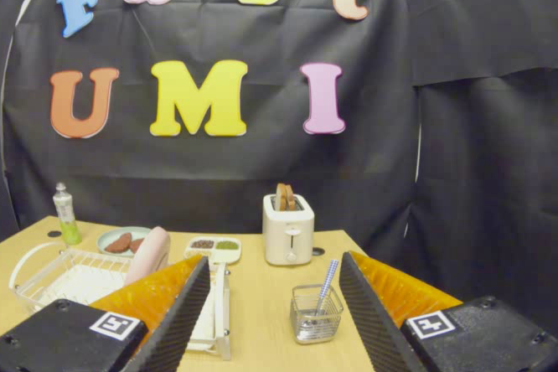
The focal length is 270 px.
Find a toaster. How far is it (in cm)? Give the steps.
Location: (286, 224)
Endpoints: (262, 229), (312, 229)
Apparent size = 312 - 262 = 50 px
Actual size ~ 11.9 cm
Distance = focal length * actual size / apparent size = 270 * 11.9 / 50 = 64.3 cm
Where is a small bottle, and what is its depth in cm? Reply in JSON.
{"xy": [63, 198], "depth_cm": 57.8}
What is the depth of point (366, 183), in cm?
99.9
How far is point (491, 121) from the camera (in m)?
0.62
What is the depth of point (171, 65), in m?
0.86
